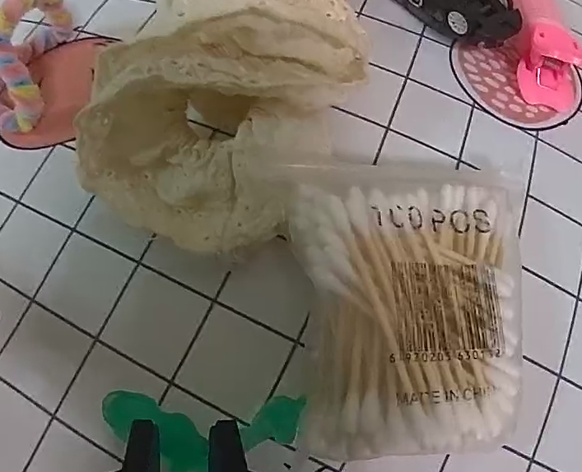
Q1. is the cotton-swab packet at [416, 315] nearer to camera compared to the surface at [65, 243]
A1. Yes.

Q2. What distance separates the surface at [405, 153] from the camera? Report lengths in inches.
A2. Somewhere near 7.2 inches.

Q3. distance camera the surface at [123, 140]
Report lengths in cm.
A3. It's about 15.6 centimeters away.

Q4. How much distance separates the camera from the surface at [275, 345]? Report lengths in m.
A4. Estimated at 0.153 meters.

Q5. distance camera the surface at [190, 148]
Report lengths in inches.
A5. Somewhere near 6.4 inches.

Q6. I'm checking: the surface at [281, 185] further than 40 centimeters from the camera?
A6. No.

